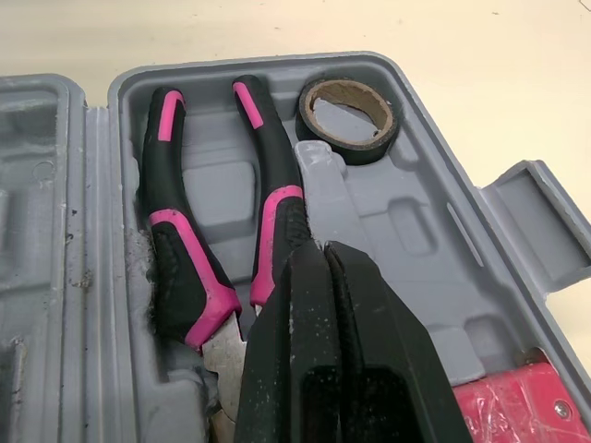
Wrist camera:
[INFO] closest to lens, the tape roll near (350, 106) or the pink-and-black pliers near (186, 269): the pink-and-black pliers
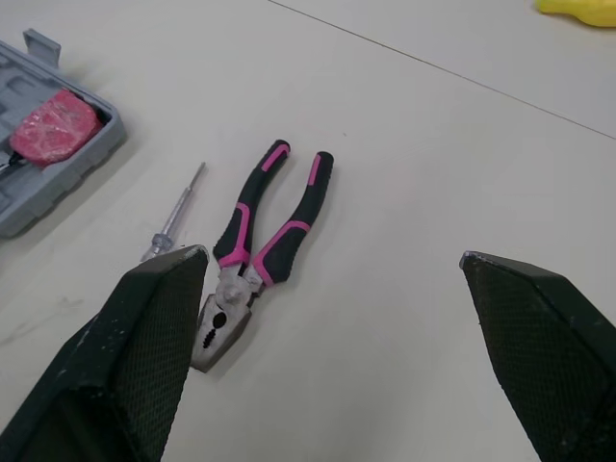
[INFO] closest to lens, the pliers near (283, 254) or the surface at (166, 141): the pliers near (283, 254)
